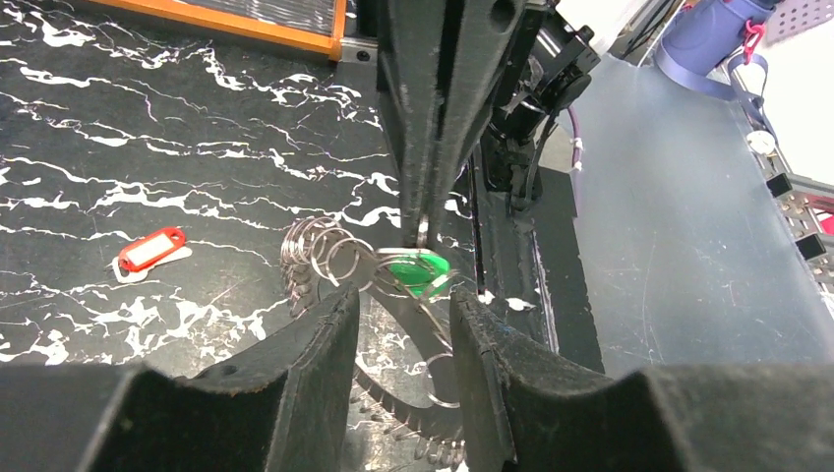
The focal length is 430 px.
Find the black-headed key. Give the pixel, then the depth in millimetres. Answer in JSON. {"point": null, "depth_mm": null}
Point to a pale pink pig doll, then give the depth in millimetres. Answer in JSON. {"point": null, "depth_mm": null}
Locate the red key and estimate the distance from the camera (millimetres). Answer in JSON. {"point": [149, 249], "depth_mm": 325}
